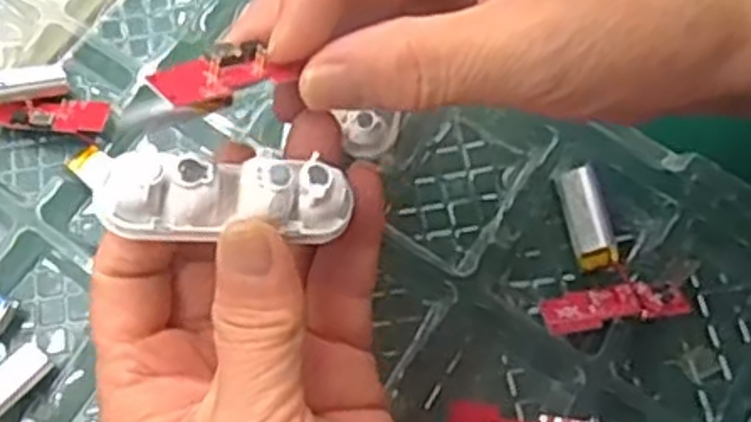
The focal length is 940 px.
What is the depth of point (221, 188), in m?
0.220
